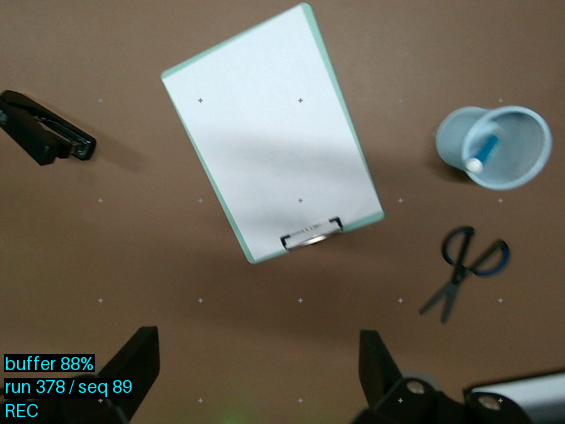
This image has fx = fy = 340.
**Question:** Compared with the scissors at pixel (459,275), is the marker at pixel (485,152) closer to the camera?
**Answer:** yes

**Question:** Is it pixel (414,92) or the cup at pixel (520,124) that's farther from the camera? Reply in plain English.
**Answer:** Probably pixel (414,92).

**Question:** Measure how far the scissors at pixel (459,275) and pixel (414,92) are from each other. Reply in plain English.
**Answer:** Looks like 27.9 centimetres.

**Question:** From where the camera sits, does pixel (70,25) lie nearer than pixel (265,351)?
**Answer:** yes

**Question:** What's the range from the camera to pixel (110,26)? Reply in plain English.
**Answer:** Close to 46.3 centimetres.

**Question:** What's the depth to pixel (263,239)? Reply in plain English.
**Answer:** Approximately 53.3 centimetres.

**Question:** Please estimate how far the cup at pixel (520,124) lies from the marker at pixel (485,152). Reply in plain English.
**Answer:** 4.7 centimetres or so.

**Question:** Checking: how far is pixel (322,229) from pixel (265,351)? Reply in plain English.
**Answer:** It comes to 25.1 centimetres.

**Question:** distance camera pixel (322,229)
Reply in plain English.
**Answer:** It's about 51.5 centimetres away.

